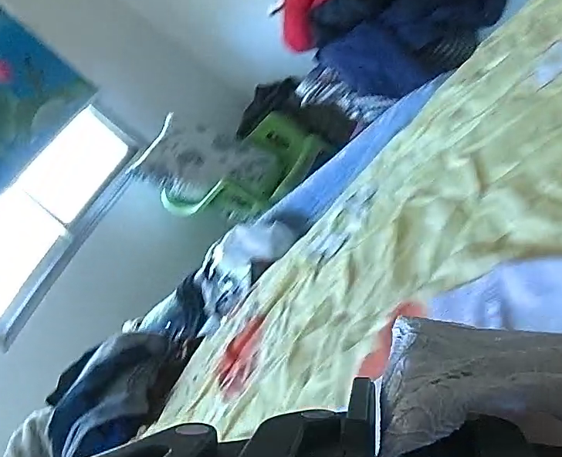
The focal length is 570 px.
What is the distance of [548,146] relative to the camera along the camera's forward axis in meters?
0.335

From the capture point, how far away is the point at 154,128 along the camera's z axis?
2.669 meters

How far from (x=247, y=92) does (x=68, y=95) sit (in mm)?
906

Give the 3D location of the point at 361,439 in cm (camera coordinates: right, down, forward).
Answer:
(1.3, 3.7, 9.4)

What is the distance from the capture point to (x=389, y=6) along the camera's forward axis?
134.0 cm

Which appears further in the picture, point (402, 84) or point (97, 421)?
point (402, 84)

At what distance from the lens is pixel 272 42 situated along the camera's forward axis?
2.566 m

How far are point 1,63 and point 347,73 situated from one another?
1.777 m

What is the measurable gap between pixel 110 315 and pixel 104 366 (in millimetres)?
1532

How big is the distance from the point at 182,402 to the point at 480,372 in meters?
0.643

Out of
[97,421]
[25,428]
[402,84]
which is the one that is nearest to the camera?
[97,421]

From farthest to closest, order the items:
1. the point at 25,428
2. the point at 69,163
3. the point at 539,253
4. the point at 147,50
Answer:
1. the point at 147,50
2. the point at 69,163
3. the point at 25,428
4. the point at 539,253

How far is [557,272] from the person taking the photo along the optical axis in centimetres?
24.4

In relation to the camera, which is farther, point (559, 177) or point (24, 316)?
point (24, 316)

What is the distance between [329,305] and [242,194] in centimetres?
166.7

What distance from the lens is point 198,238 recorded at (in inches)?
97.83

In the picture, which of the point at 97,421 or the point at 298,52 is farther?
the point at 298,52

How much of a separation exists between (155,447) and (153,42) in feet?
9.843

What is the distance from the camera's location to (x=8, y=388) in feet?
6.503

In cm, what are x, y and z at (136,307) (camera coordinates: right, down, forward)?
(-60.6, 31.8, 232.1)

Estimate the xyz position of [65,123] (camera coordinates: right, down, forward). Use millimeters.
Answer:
(-988, -475, 2453)

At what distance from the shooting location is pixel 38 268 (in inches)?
87.43

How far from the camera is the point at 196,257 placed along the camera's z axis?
2481 millimetres
